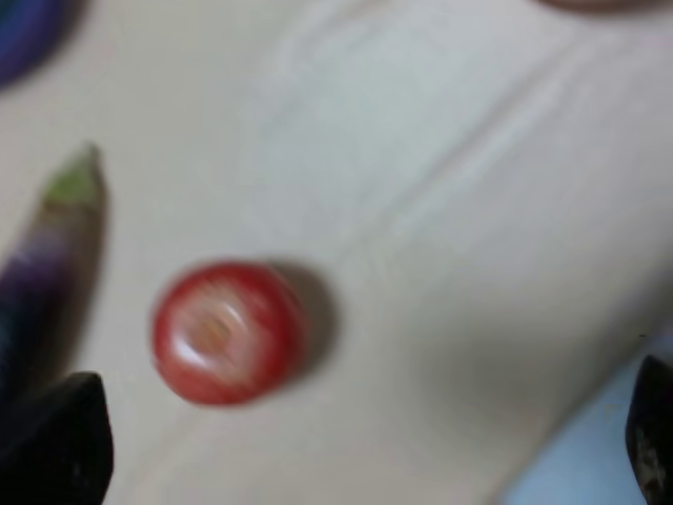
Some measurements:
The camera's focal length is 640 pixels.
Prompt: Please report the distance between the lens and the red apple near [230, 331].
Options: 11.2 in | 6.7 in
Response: 11.2 in

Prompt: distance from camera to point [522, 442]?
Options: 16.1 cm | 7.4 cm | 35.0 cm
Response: 35.0 cm

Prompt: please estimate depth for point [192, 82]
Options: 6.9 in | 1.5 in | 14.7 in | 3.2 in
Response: 14.7 in

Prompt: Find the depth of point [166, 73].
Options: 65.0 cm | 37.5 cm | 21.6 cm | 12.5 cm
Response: 37.5 cm

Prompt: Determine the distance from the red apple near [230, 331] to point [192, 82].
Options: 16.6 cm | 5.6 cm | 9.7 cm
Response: 16.6 cm

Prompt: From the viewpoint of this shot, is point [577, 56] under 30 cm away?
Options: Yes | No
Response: No

